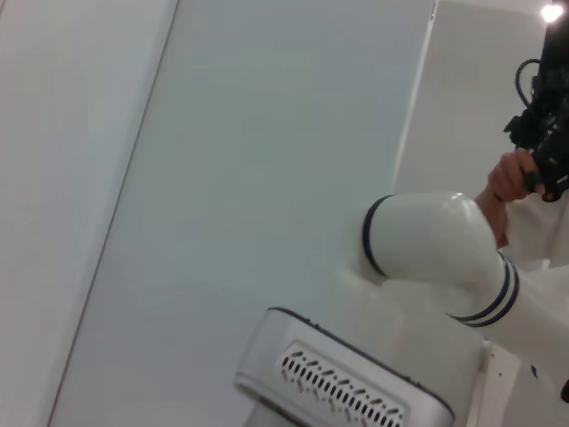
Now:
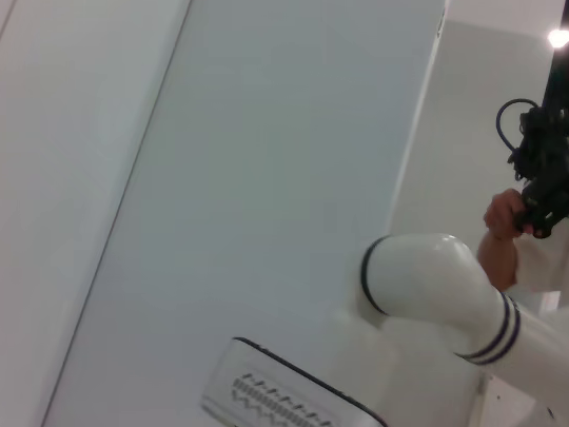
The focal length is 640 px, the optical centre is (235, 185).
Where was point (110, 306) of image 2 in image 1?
[111, 303]
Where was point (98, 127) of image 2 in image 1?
[92, 124]
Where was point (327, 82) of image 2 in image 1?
[321, 71]
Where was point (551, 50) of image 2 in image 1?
[544, 24]
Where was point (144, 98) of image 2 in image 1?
[137, 93]
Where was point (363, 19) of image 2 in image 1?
[355, 5]
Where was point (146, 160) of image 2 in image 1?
[142, 156]
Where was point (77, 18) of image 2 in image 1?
[66, 16]
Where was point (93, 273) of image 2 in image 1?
[93, 271]
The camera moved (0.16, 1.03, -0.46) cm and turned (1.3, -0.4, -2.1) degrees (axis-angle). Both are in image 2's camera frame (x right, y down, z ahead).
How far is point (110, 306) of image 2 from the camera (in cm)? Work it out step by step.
In image 1: (111, 303)
Lens distortion: small
Corrected for the turn = (111, 303) rotated by (-1.3, 0.4, 2.1) degrees = (111, 313)
Disparity in y = 313 - 306 = 7 px, too small to triangulate
Depth by eye: about 94.1 cm
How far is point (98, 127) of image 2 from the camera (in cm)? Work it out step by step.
In image 1: (92, 124)
Lens distortion: small
Corrected for the turn = (92, 124) rotated by (-1.3, 0.4, 2.1) degrees = (99, 134)
Disparity in y = 134 - 127 = 7 px, too small to triangulate
Depth by eye: about 84.5 cm
